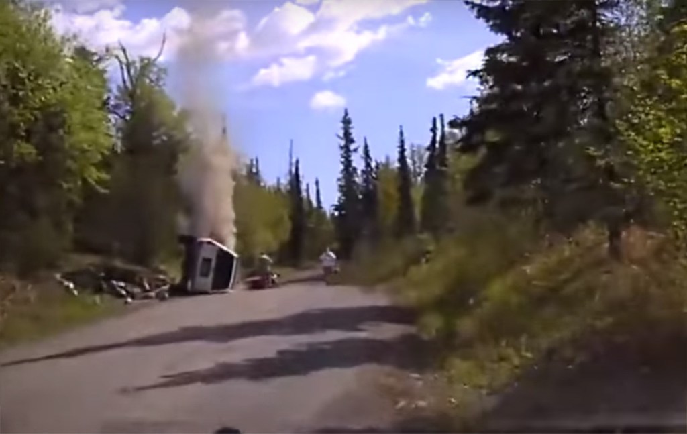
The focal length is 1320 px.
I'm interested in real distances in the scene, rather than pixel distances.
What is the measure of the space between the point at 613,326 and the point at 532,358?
1.14 meters

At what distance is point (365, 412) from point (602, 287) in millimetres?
5947

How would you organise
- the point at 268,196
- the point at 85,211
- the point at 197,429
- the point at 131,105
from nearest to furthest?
the point at 197,429
the point at 85,211
the point at 131,105
the point at 268,196

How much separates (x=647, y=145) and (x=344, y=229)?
21.0 metres

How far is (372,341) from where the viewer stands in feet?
75.8

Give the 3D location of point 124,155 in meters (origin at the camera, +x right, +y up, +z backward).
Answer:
(-7.53, 2.12, -45.25)

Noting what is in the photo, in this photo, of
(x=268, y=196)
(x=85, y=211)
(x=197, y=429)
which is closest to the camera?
(x=197, y=429)

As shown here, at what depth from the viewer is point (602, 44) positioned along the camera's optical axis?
22141 mm

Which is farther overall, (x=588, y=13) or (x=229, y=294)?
(x=229, y=294)

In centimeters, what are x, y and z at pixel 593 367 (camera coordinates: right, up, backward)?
(305, -183, -1605)

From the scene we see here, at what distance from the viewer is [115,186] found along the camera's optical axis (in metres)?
41.7

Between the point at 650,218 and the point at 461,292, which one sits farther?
the point at 461,292

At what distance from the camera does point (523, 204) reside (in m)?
25.3

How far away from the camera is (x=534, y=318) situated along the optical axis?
1959cm

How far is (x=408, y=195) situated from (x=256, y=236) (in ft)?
100

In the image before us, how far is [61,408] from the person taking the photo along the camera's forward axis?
1506 cm

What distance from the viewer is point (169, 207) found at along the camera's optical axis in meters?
40.8

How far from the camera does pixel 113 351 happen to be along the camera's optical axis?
22250 mm

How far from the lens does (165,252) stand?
42875 millimetres

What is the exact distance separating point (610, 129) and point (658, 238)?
2.71 m

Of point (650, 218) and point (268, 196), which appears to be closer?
point (650, 218)

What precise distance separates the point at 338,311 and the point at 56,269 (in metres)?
8.78

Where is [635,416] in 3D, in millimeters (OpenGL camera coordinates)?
(2918, -1994, -13180)
